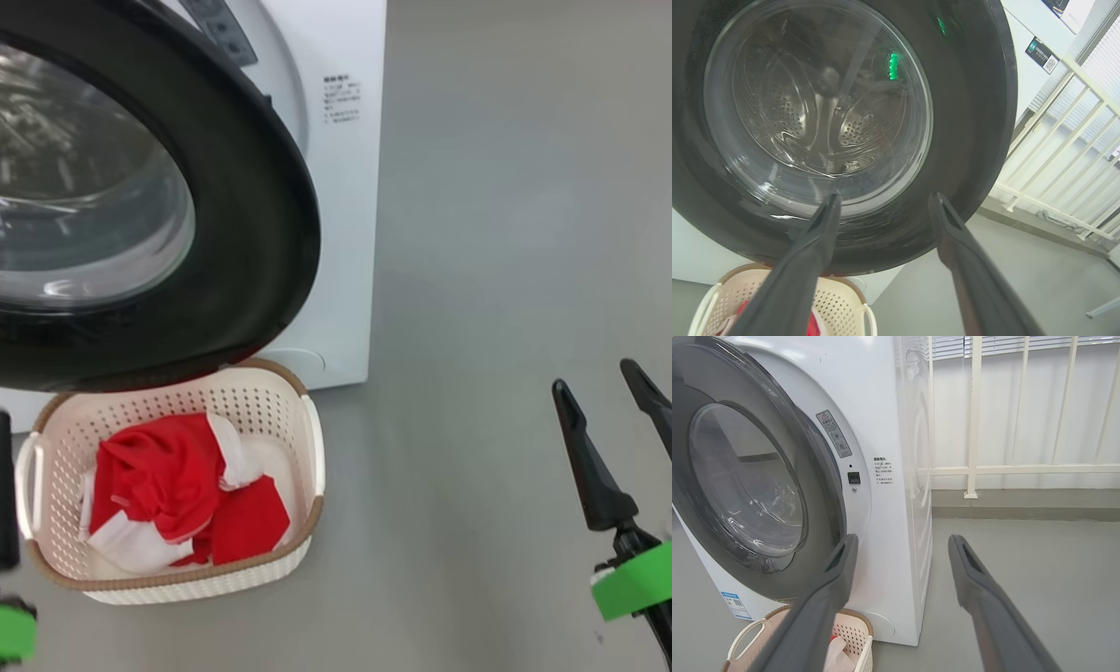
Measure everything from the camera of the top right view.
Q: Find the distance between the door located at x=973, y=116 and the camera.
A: Around 0.331 m.
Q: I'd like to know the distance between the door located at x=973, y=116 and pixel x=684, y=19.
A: Around 0.371 m.
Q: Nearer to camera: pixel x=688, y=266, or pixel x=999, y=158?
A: Pixel x=999, y=158.
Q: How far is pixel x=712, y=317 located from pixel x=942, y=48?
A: Around 0.570 m.
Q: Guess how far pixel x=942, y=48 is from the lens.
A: Around 0.302 m.
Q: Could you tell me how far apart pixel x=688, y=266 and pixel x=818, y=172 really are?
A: Around 0.344 m.
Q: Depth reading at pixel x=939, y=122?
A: Around 0.356 m.
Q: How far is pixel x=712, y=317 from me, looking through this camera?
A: Around 0.358 m.
